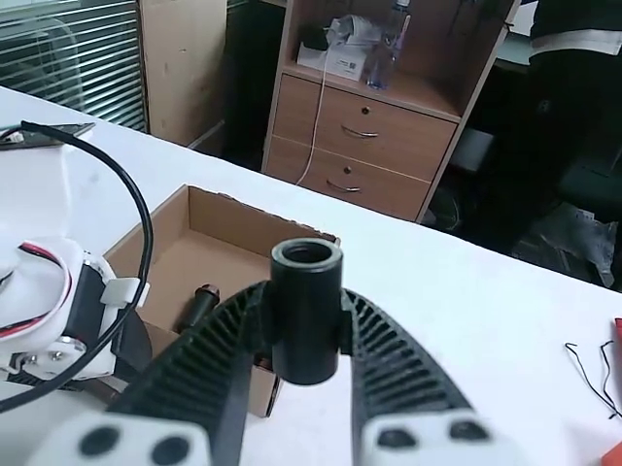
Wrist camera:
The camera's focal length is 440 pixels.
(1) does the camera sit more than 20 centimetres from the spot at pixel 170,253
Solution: yep
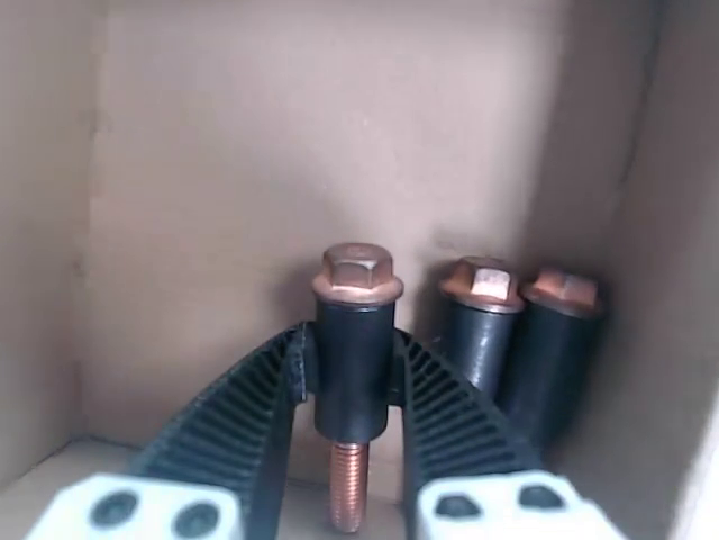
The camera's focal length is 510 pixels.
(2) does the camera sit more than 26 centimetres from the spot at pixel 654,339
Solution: nope
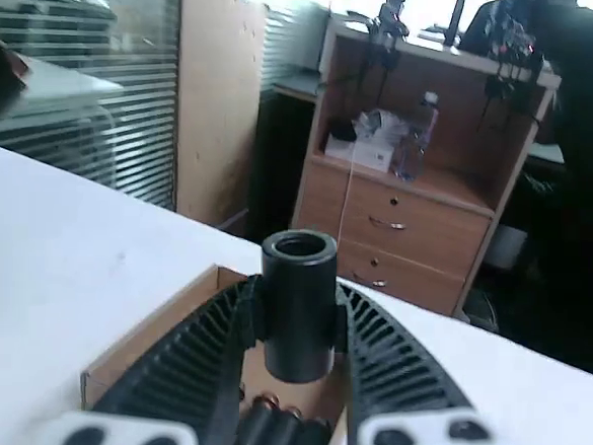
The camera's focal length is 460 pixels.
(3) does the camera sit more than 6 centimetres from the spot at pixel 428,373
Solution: yep
